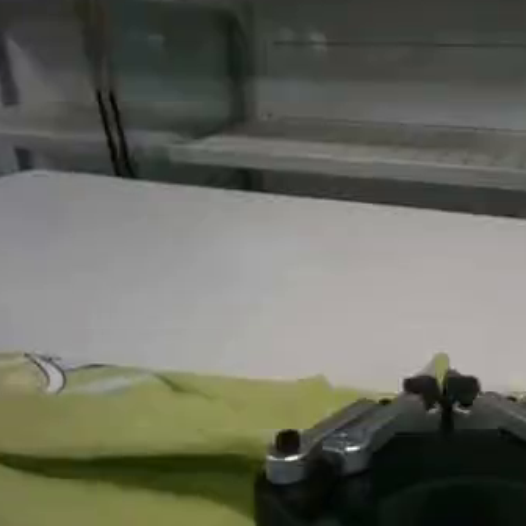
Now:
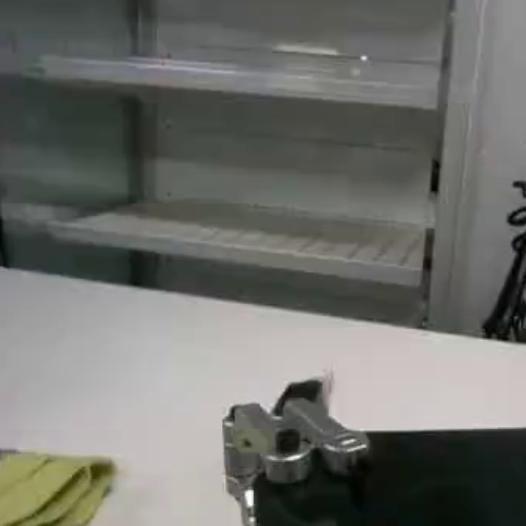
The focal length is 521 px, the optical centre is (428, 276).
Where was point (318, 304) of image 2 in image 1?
hidden
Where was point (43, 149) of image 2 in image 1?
[154, 72]
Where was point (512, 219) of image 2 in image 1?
out of view
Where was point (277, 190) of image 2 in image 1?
[379, 102]
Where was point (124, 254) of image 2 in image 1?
[234, 178]
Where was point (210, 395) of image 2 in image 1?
[370, 292]
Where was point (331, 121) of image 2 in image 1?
[433, 20]
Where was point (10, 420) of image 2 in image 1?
[180, 316]
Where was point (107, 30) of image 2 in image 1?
out of view
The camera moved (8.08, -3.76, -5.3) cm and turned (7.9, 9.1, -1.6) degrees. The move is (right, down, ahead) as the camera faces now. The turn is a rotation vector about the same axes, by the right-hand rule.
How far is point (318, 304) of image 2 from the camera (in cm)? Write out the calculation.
In image 1: hidden, so can't triangulate
Depth ~ 152.1 cm
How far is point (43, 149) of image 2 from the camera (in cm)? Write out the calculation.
In image 1: (154, 72)
Lens distortion: too large to triangulate
Depth ~ 118.1 cm
